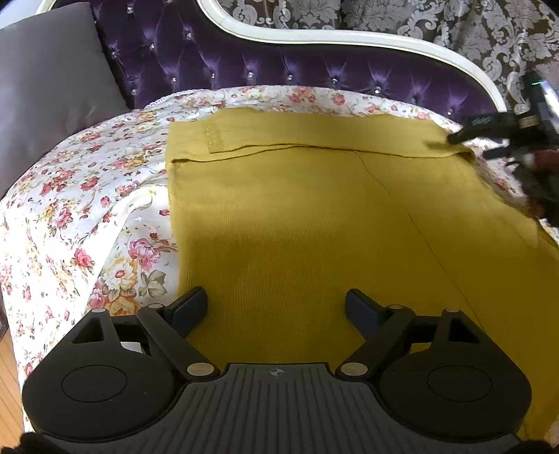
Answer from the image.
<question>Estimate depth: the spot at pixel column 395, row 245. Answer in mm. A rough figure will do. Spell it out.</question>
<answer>one hundred seventy-two millimetres</answer>
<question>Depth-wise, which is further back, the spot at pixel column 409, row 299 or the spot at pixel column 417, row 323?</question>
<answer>the spot at pixel column 409, row 299</answer>
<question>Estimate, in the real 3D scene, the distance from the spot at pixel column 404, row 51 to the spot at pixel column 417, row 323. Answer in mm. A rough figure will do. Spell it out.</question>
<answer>five hundred eighty-seven millimetres</answer>
